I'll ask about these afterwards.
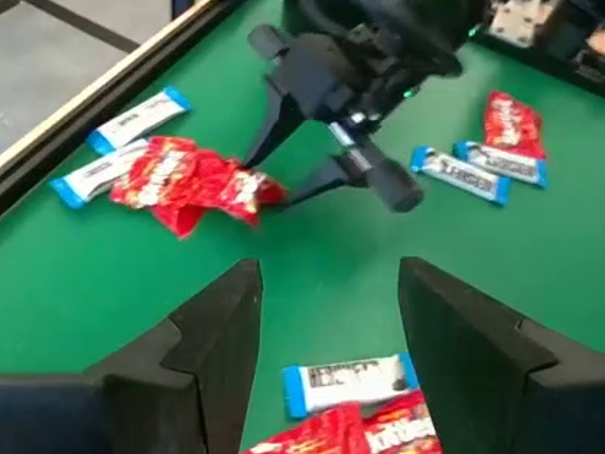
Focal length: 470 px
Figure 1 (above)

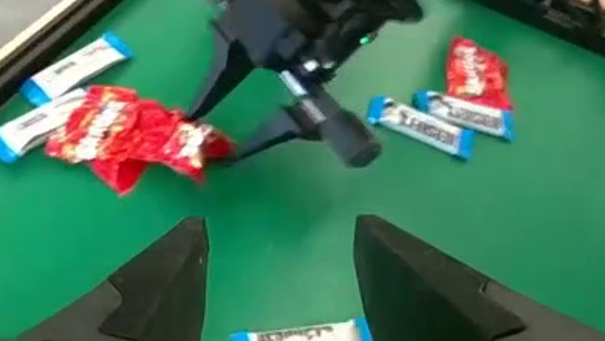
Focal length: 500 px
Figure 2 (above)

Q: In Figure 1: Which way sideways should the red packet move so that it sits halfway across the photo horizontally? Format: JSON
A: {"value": "left"}
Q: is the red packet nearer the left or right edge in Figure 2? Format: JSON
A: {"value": "right"}
